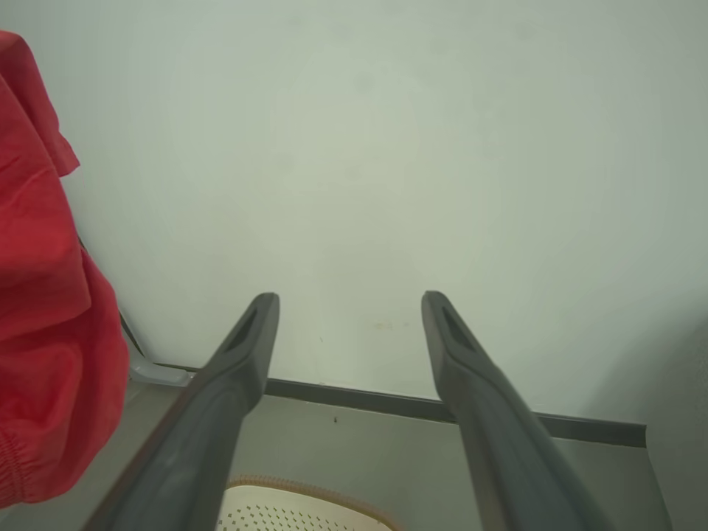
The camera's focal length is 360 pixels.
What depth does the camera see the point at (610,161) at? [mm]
about 376 mm
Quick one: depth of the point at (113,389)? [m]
about 0.202 m
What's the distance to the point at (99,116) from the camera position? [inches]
about 23.9 in
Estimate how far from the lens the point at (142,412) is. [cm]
about 81.3 cm
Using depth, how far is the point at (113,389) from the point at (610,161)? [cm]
about 48.5 cm
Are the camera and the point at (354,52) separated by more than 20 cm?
yes
